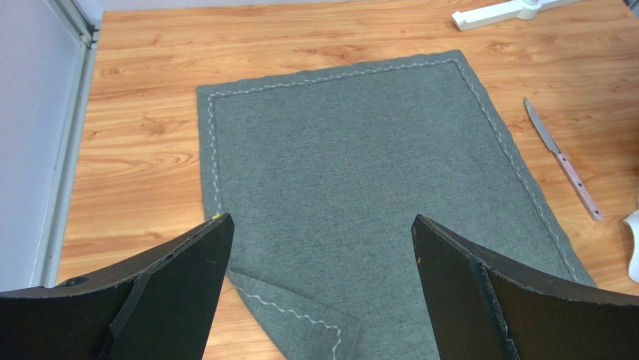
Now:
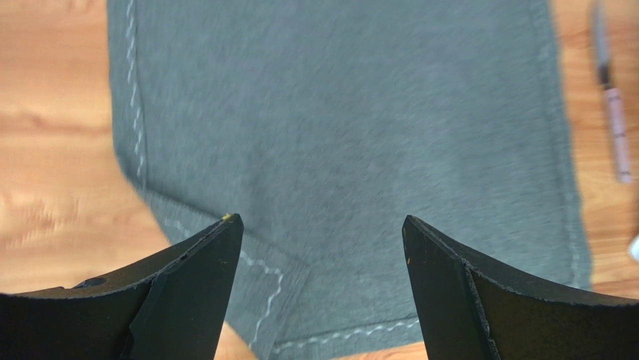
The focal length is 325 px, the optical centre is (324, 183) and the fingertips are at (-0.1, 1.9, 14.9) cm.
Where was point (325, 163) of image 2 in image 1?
[358, 238]
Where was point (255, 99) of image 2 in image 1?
[301, 200]
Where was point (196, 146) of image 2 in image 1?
[263, 239]
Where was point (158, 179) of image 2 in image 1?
[238, 265]
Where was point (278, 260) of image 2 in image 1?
[335, 318]
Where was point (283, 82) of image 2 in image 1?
[319, 185]
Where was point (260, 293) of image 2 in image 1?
[325, 345]
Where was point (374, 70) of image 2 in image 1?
[380, 169]
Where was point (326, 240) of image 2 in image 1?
[369, 297]
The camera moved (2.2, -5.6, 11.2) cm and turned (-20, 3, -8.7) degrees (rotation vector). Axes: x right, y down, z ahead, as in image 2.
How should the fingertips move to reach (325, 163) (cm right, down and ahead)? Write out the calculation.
In image 1: (358, 238)
Lens distortion: small
Without the rotation = (358, 238) rotated by (20, -3, 8.7) degrees = (341, 127)
Shift in y = 127 − 163 = -36 px
Pixels from centre = 127 − 183 = -56 px
Depth = (focal length × move down − pixels from centre × move ahead) ÷ shift = (325 × (-5.6) − (-56) × 11.2) ÷ (-36) = (-1820 − (-627.2)) ÷ (-36) = -1192.8 ÷ (-36) = 33.1 cm
Right of the camera = (x − centre x) × depth ÷ focal length = (325 − 324) × 33.1 ÷ 325 = 0.1 cm
Down from the camera = (y − centre y) × depth ÷ focal length = (163 − 183) × 33.1 ÷ 325 = -2.0 cm
From the fingertips = (right, down, depth) − fingertips = (0.1, -2.0, 33.1) − (-0.1, 1.9, 14.9) = (0.2, -3.9, 18.2) cm
Between the fingers? no
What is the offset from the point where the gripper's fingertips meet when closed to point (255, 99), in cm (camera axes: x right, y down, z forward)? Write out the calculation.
In image 1: (301, 200)
Lens distortion: small
Without the rotation = (301, 200) rotated by (20, -3, 8.7) degrees = (289, 78)
Shift in x = 289 − 255 = 34 px
Pixels from centre = 289 − 324 = -35 px
Depth = (focal length × move right − pixels from centre × move ahead) ÷ shift = (325 × 2.2 − (-35) × 11.2) ÷ 34 = (715 − (-392)) ÷ 34 = 1107 ÷ 34 = 32.6 cm
Right of the camera = (x − centre x) × depth ÷ focal length = (255 − 324) × 32.6 ÷ 325 = -6.9 cm
Down from the camera = (y − centre y) × depth ÷ focal length = (99 − 183) × 32.6 ÷ 325 = -8.4 cm
From the fingertips = (right, down, depth) − fingertips = (-6.9, -8.4, 32.6) − (-0.1, 1.9, 14.9) = (-6.8, -10.3, 17.7) cm
Between the fingers? no
